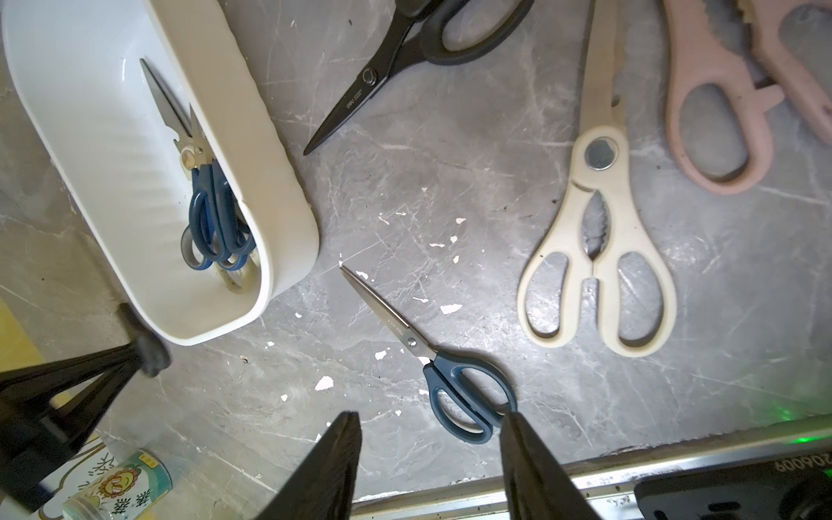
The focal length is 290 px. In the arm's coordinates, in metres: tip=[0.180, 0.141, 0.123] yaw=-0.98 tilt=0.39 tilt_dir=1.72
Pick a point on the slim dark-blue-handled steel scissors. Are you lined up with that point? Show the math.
Slim dark-blue-handled steel scissors: pixel (443, 369)
Going straight down, the gripper lands at: (484, 288)
Offset right in the picture ≈ -0.025 m
Offset up in the picture ≈ -0.064 m
Picture right, in the arm's axes = (cos(yaw), sin(yaw)) = (cos(-0.98), sin(-0.98)) = (0.557, -0.830)
Picture up, in the arm's axes = (-sin(yaw), cos(yaw)) = (0.830, 0.557)
Move = offset right * picture right + offset up * picture up = -0.025 * (0.557, -0.830) + (-0.064) * (0.830, 0.557) = (-0.067, -0.015) m
Target = tip + move = (0.180, 0.141) + (-0.067, -0.015) = (0.113, 0.126) m
Distance to move = sqrt((-0.067)^2 + (-0.015)^2) = 0.069 m
Lined up (within 0.02 m)? 0.069 >= 0.02, so no
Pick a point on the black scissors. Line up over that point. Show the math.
Black scissors: pixel (397, 55)
Going straight down, the gripper lands at: (484, 288)
Offset right in the picture ≈ -0.061 m
Offset up in the picture ≈ 0.135 m
Picture right, in the arm's axes = (cos(yaw), sin(yaw)) = (cos(-0.98), sin(-0.98)) = (0.557, -0.830)
Picture up, in the arm's axes = (-sin(yaw), cos(yaw)) = (0.830, 0.557)
Move = offset right * picture right + offset up * picture up = -0.061 * (0.557, -0.830) + 0.135 * (0.830, 0.557) = (0.078, 0.126) m
Target = tip + move = (0.180, 0.141) + (0.078, 0.126) = (0.258, 0.267) m
Distance to move = sqrt(0.078^2 + 0.126^2) = 0.148 m
Lined up to begin with (within 0.02 m)? 0.148 >= 0.02, so no
